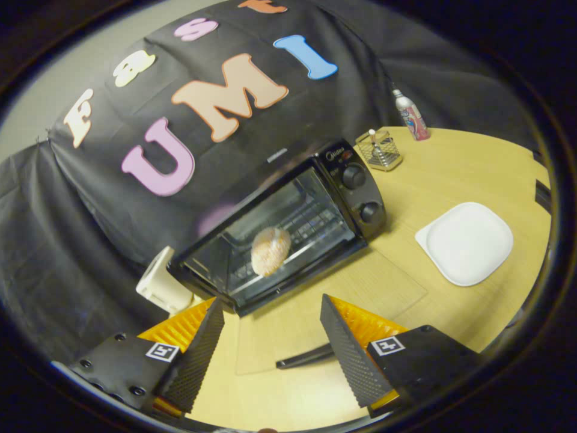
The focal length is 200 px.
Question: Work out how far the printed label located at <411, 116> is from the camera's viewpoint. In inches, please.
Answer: 17.1 in

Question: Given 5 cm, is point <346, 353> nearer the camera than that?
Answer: nope

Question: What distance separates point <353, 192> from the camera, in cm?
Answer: 26.3 cm

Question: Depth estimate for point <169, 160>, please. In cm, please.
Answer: 63.8 cm

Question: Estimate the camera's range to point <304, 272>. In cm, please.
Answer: 31.0 cm

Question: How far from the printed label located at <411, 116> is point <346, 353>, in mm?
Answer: 660 mm

